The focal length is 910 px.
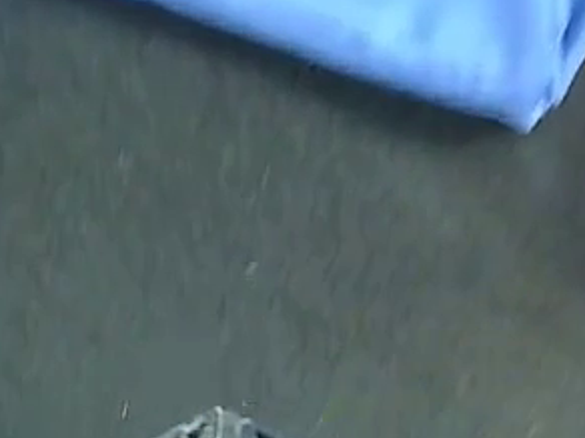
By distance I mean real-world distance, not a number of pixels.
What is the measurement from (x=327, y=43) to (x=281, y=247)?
0.061 m

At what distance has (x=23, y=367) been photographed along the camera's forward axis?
26.2 cm

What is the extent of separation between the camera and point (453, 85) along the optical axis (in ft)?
0.873

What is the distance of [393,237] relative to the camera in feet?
0.898

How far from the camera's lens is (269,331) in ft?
0.885

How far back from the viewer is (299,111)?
0.271m

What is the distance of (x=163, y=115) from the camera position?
0.876 ft

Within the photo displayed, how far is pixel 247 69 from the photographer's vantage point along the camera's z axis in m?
0.270

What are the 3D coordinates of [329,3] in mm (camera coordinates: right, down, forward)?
(11, -62, 271)

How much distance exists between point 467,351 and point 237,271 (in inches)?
2.92

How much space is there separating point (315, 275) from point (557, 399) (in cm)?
8.5

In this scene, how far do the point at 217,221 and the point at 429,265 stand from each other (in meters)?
0.065

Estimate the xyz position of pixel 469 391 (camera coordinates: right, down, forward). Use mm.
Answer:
(54, 53, 276)

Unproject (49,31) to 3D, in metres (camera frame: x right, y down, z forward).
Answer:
(-0.070, -0.054, 0.266)

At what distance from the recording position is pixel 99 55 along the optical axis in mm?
267

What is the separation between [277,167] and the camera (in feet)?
0.884

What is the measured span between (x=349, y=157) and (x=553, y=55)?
0.064m

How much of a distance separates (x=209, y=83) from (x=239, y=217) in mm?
40
